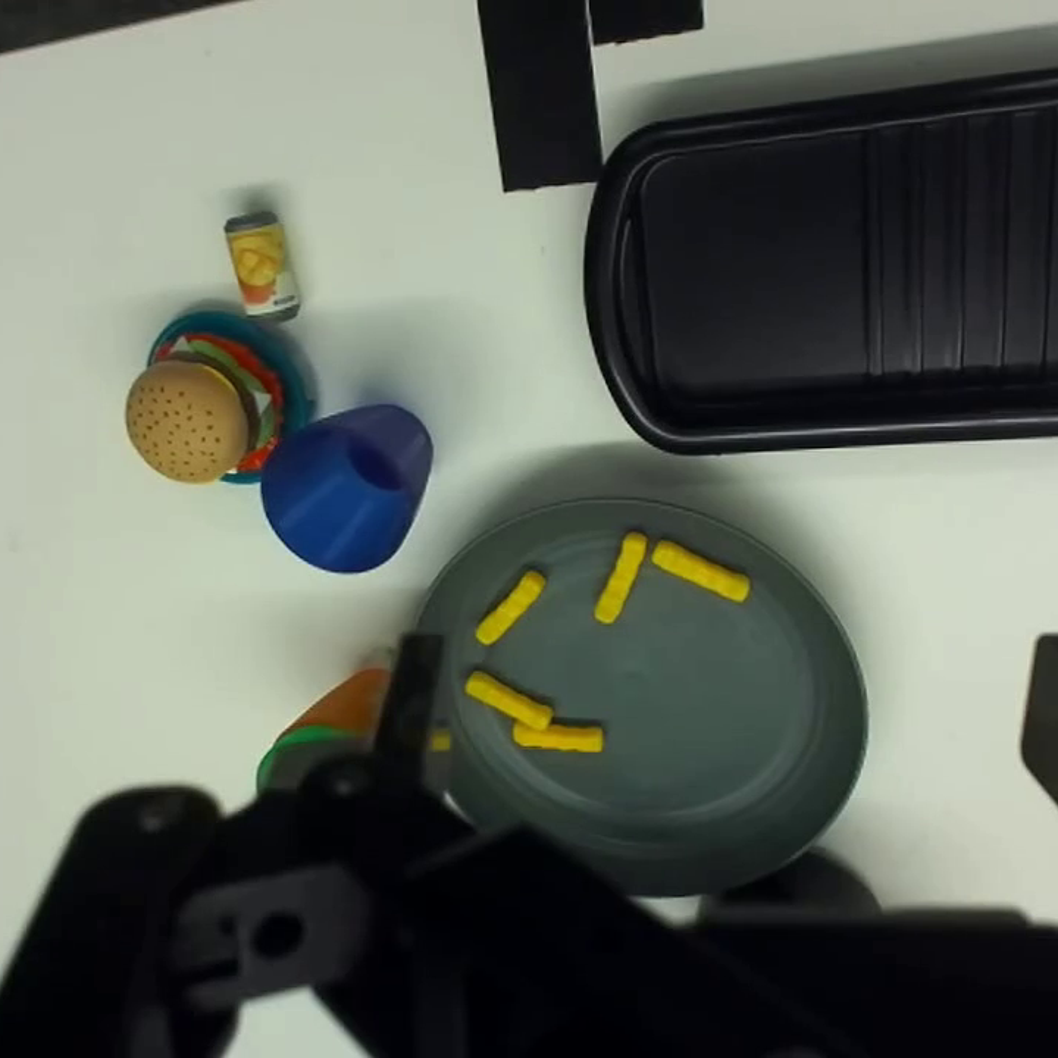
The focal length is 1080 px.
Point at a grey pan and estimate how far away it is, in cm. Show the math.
Location: (719, 685)
Opposite edges: (453, 731), (855, 658)
Apparent span = sqrt((855 - 453)**2 + (731 - 658)**2) = 409 px
True span ~ 23.3 cm
Distance = focal length * true span / apparent span = 1080 * 23.3 / 409 = 61.5 cm
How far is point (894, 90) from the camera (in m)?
0.456
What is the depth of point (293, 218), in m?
0.556
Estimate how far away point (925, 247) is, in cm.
48.5
